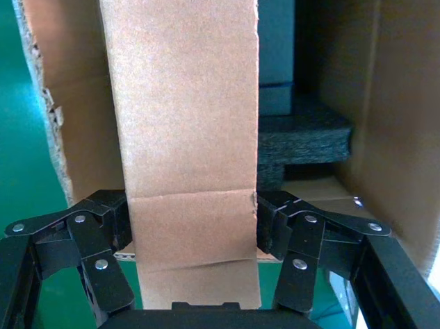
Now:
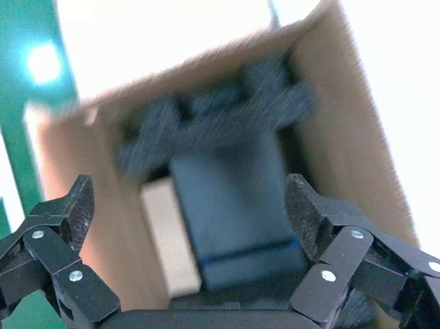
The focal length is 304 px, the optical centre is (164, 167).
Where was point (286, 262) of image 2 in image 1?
[276, 107]
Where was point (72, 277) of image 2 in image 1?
on the gripper
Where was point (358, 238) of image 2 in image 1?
on the gripper
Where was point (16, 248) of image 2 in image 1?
on the gripper
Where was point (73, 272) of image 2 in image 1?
on the gripper
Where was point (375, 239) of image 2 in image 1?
on the gripper
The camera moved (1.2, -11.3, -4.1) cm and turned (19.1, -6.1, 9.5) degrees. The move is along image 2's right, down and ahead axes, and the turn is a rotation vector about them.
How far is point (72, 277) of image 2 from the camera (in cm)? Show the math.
In image 1: it moves with the camera, so can't triangulate
Depth by eye ≈ 8.8 cm
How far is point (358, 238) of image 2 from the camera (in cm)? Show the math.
In image 1: it moves with the camera, so can't triangulate
Depth by eye ≈ 10.2 cm
